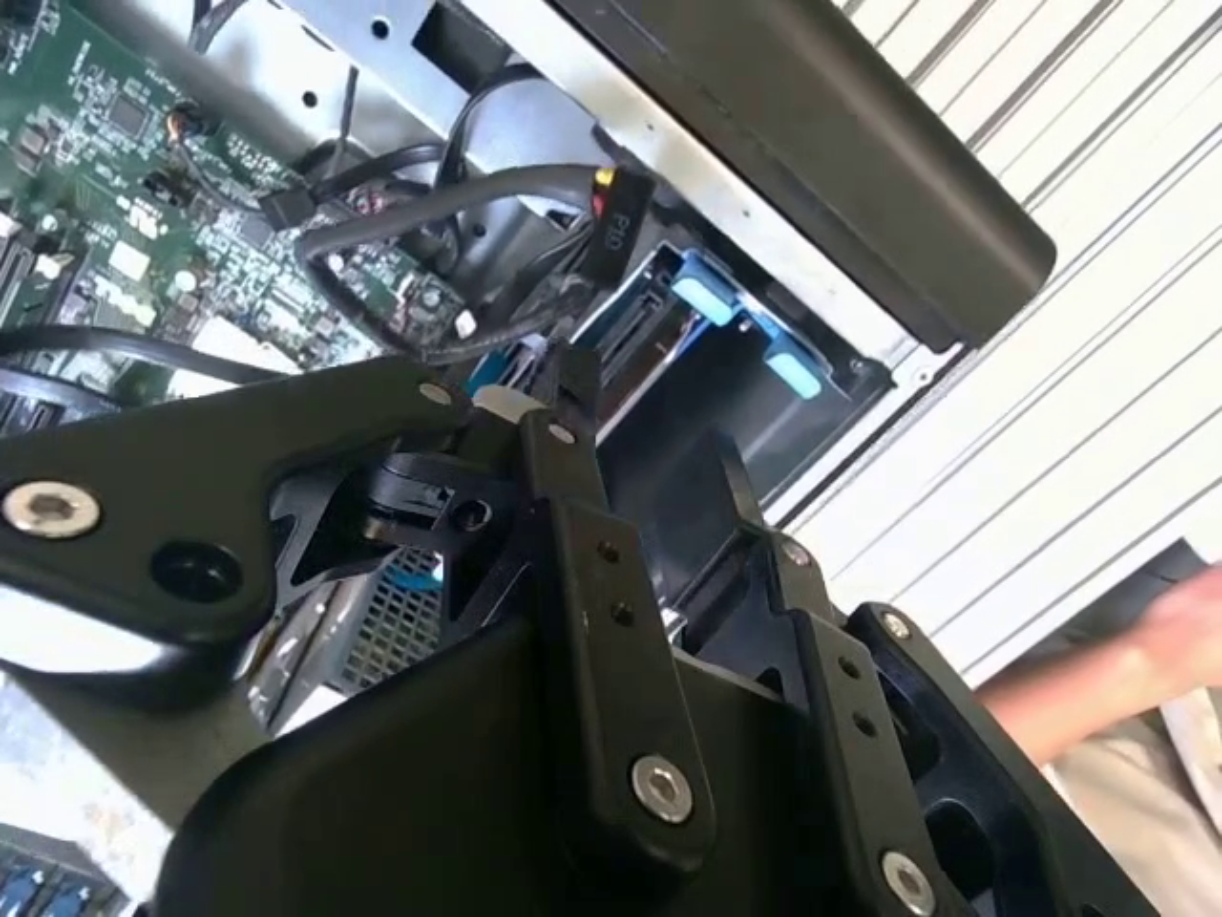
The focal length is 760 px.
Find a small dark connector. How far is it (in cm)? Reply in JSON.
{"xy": [625, 201], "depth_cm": 14.4}
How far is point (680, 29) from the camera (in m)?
0.15
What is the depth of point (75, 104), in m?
0.29
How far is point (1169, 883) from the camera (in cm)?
59.9
